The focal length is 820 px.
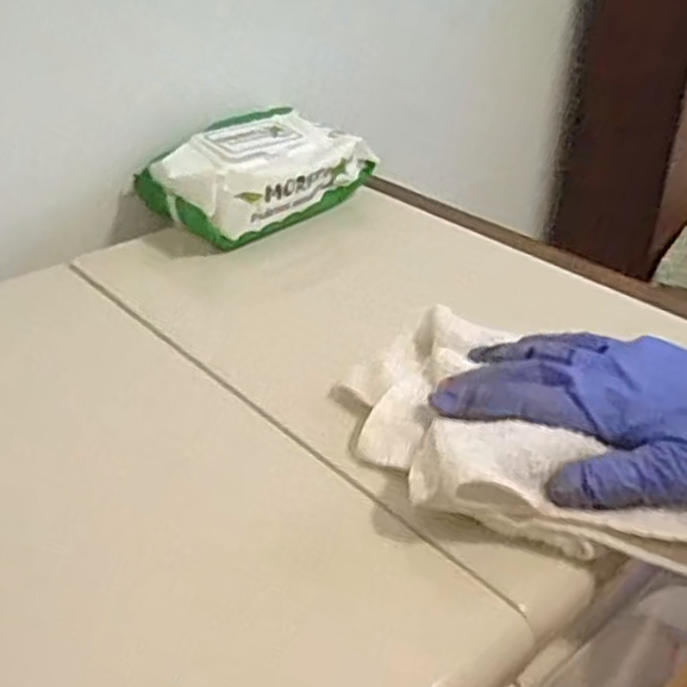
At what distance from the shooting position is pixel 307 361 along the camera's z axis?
0.679m

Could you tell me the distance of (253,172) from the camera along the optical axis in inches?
25.09

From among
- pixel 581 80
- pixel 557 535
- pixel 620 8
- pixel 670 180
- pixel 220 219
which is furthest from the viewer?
pixel 670 180

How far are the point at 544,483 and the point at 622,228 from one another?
1.119 meters

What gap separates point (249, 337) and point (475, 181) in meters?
0.835

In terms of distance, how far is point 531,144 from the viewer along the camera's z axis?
1.308 meters

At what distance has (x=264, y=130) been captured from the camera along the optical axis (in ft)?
2.287

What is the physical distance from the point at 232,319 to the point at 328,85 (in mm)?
726

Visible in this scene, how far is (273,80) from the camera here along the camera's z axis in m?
1.266

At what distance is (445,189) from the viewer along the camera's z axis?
55.32 inches

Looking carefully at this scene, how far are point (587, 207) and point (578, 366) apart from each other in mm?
1029

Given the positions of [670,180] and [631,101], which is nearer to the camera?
[631,101]

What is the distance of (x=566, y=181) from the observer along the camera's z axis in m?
1.359

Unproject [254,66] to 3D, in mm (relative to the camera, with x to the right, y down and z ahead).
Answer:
(-139, -431, 1252)

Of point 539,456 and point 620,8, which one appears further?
point 620,8

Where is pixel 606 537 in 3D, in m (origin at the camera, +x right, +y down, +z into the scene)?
(0.118, 0.087, 0.372)

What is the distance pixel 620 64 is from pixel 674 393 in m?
0.905

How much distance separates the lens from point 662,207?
1380 millimetres

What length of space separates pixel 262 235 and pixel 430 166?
0.780 meters

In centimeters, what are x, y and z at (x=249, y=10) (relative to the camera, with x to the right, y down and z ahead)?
(-13.9, -49.2, 118.5)

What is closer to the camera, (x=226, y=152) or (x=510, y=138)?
(x=226, y=152)

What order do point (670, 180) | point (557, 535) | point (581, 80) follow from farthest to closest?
point (670, 180) → point (581, 80) → point (557, 535)

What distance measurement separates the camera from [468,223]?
70.8 cm
